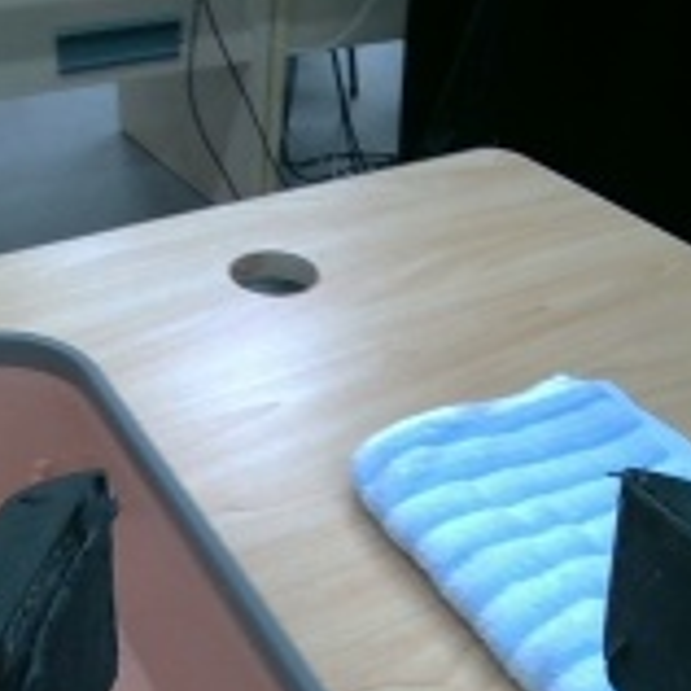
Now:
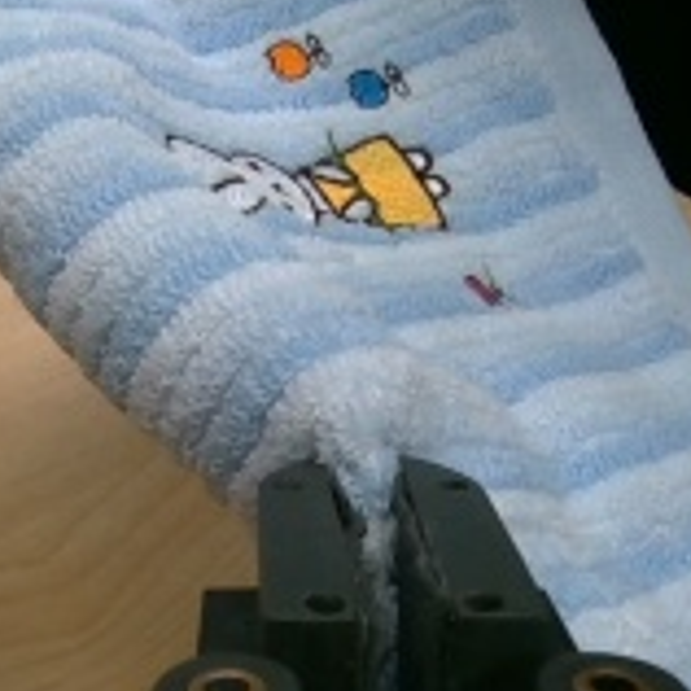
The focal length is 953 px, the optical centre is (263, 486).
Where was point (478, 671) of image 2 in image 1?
on the gripper
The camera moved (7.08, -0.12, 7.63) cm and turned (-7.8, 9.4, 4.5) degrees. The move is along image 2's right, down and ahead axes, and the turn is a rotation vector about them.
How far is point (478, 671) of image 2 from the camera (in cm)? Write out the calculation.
Same point in image 1: it moves with the camera, so can't triangulate
Estimated depth ≈ 7.8 cm
